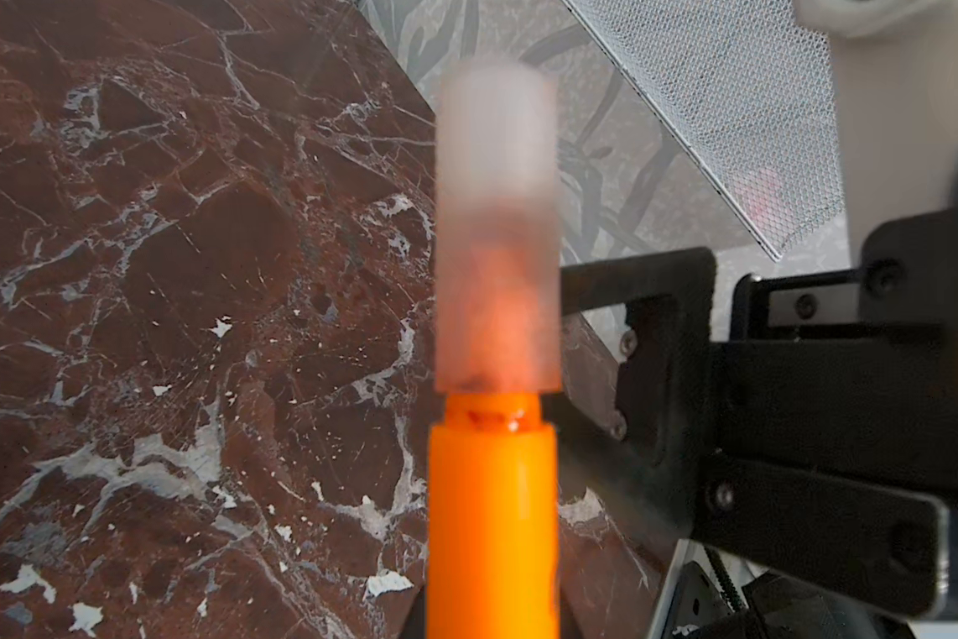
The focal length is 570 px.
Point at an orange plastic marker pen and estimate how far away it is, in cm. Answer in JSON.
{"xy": [494, 449], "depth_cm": 5.9}
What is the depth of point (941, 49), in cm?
11.0
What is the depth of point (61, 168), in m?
0.303
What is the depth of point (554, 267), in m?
0.066
